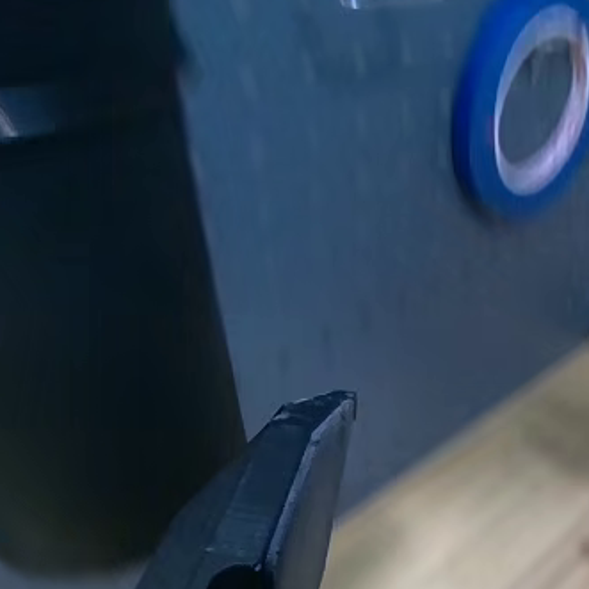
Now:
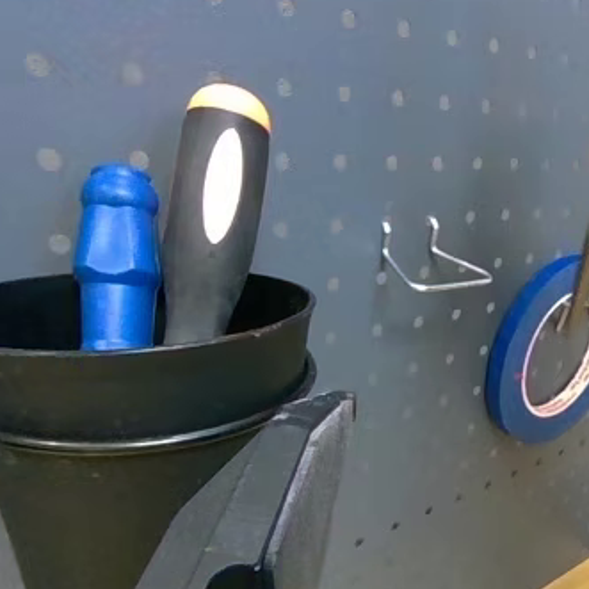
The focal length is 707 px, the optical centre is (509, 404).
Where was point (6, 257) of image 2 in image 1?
out of view
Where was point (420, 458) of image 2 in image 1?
[383, 236]
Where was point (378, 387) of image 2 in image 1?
[319, 145]
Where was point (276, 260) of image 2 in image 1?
out of view
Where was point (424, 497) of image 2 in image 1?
[392, 283]
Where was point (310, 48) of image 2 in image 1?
out of view
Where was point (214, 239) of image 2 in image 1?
out of view
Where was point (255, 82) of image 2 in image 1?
out of view
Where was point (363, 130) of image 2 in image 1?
out of view
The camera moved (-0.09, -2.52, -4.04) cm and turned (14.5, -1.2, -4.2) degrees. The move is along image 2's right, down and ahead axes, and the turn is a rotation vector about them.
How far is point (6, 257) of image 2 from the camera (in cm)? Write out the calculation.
Match in image 1: out of view, so can't triangulate
Depth by eye ≈ 20.3 cm
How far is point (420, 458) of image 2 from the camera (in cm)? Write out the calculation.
Match in image 1: (383, 236)
Lens distortion: small
Corrected for the turn = (383, 236) rotated by (-14.5, 1.2, 4.2) degrees = (407, 410)
Shift in y = 410 - 458 = -48 px
Pixels from centre = 410 - 404 = 6 px
Depth = (focal length × move down - pixels from centre × move ahead) / shift = (707 × (-2.52) - 6 × (-4.04)) / (-48) = (-1781.64 - (-24.24)) / (-48) = -1757.4 / (-48) = 36.6 cm
